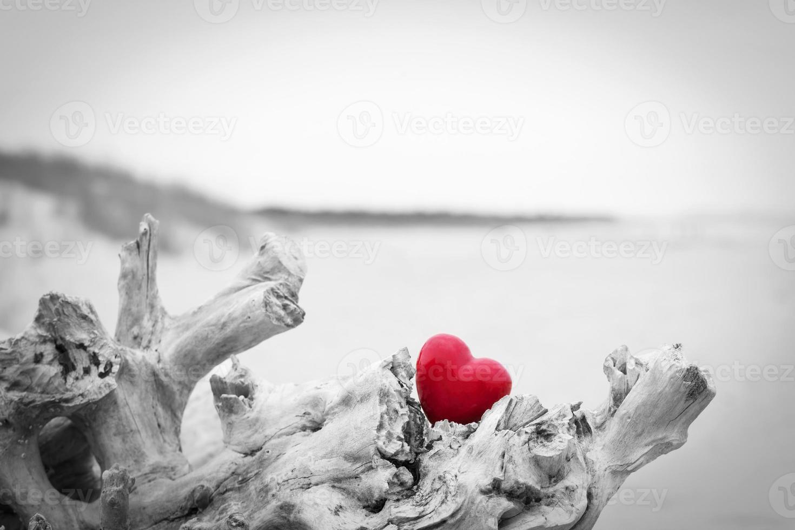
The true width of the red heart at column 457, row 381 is 4.7 centimetres.
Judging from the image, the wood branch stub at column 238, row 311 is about 9.7 centimetres long.
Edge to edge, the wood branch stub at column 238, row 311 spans 3.6 centimetres.
